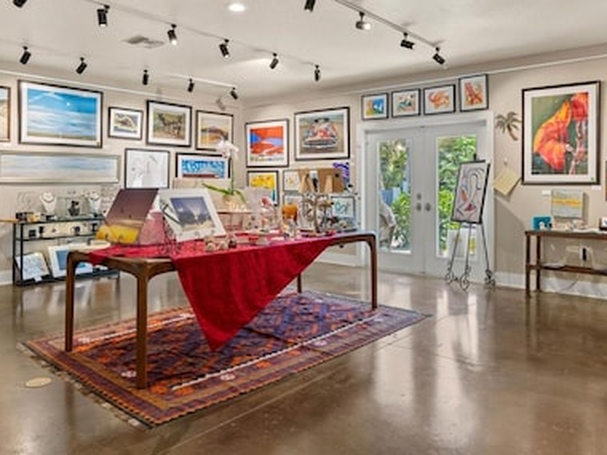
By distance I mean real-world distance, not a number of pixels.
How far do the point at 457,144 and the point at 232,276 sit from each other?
459 centimetres

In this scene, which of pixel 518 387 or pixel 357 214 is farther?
pixel 357 214

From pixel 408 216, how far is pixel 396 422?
16.5ft

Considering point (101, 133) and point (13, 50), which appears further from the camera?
point (101, 133)

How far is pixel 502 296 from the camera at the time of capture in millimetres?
5978

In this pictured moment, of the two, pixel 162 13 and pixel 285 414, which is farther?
pixel 162 13

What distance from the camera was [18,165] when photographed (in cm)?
660

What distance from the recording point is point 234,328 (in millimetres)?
3704

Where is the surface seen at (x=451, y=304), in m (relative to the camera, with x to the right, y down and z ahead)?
(1.60, 0.82, 5.56)

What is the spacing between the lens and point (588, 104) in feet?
19.0

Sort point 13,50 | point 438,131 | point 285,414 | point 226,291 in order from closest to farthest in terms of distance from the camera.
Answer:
point 285,414 < point 226,291 < point 13,50 < point 438,131

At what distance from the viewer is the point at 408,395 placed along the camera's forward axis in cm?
318

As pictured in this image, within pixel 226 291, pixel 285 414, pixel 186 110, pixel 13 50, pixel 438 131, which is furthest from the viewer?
pixel 186 110

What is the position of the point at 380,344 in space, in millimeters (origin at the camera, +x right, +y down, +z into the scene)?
(624, 933, 4159)

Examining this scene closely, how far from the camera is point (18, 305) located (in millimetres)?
5414

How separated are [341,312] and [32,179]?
463 centimetres

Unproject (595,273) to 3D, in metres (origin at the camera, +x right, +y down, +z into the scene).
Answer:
(3.14, 0.49, 5.50)

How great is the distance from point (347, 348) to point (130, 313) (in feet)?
7.73

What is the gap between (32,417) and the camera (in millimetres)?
2858

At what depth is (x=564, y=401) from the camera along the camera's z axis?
3114 mm

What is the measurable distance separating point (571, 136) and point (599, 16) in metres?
1.56

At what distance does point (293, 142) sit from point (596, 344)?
575 centimetres

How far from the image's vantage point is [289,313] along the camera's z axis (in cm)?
508
